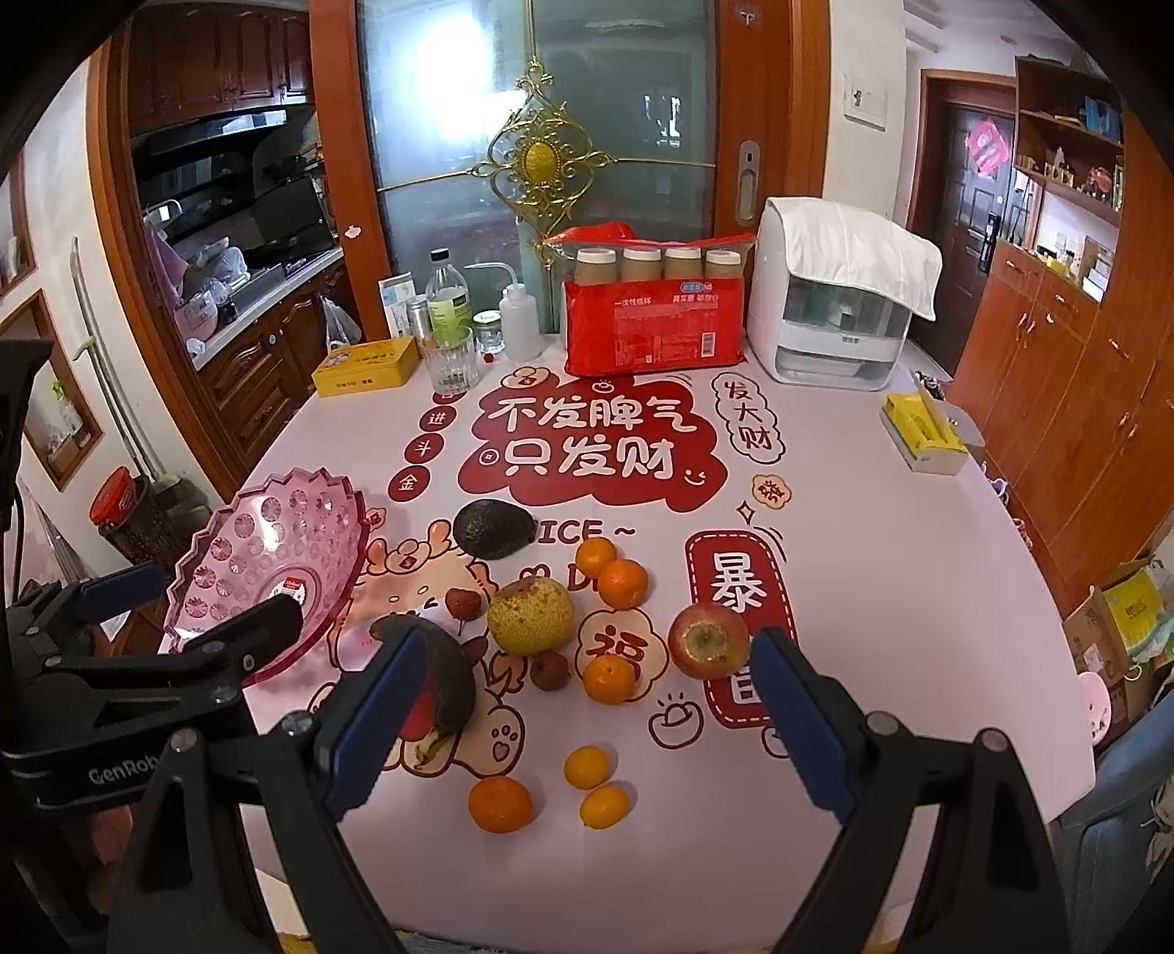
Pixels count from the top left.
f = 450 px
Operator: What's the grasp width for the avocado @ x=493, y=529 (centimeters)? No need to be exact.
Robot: around 7 centimeters
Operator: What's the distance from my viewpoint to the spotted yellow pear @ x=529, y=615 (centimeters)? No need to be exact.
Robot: around 34 centimeters
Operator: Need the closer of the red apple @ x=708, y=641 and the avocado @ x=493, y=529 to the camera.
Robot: the red apple
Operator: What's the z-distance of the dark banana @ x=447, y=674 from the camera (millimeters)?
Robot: around 329 millimeters
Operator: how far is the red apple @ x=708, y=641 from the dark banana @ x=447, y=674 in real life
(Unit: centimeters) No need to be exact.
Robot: around 21 centimeters
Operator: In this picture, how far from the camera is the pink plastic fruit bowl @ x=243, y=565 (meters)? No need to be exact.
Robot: around 0.41 meters
